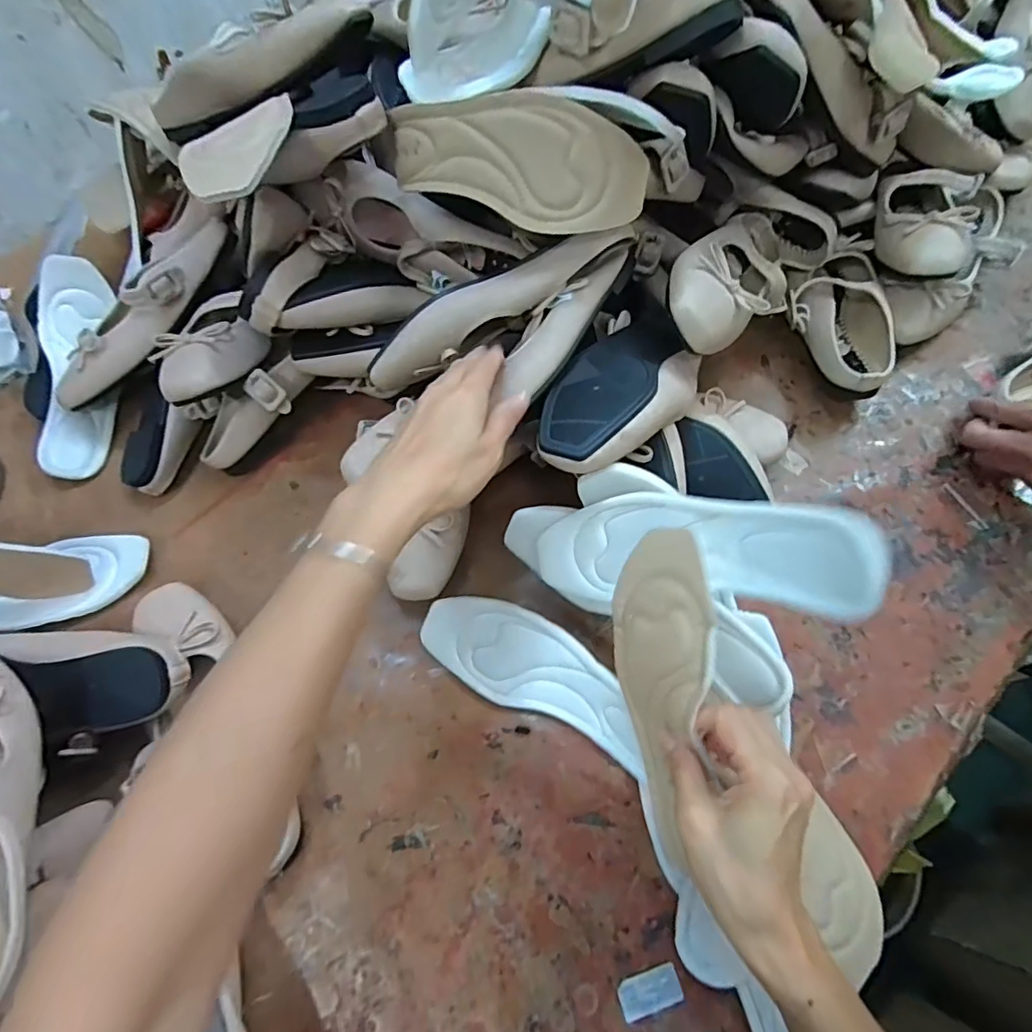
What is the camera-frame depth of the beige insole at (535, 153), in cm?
38.3
